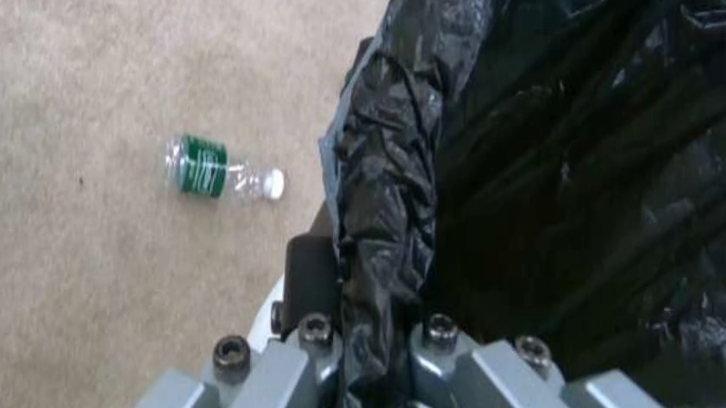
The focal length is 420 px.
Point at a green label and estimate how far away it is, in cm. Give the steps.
Position in the image: (207, 161)
Endpoints: (186, 166), (227, 166)
Span in pixels = 227 - 186 = 41 px
Actual span ≈ 5.2 cm
Depth = focal length · actual span / span in pixels = 420 · 5.2 / 41 = 53.3 cm
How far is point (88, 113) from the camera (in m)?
0.572
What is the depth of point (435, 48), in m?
0.114
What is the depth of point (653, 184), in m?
0.184
